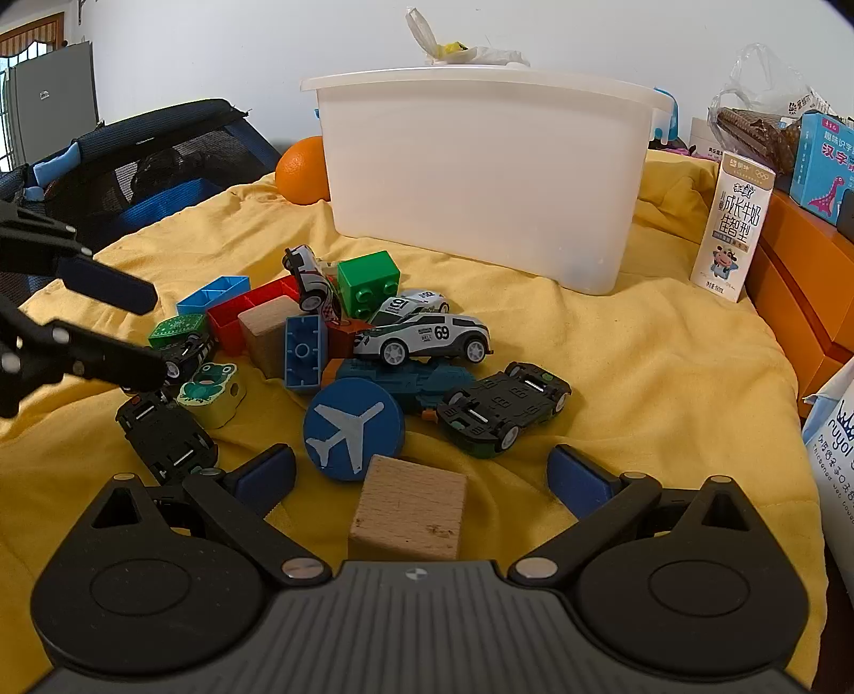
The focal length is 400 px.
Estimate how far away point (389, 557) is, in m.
0.095
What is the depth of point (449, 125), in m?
0.222
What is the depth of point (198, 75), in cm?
90.2
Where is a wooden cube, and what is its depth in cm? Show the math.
Pixel: (409, 507)
Endpoints: (356, 506), (462, 519)
Apparent size = √((462 − 356)² + (519 − 506)²) = 107 px
Actual size ≈ 2.9 cm
Depth = focal length × actual size ÷ apparent size = 400 × 2.9 ÷ 107 = 10.8 cm
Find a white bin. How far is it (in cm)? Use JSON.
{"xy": [481, 176], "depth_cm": 23.6}
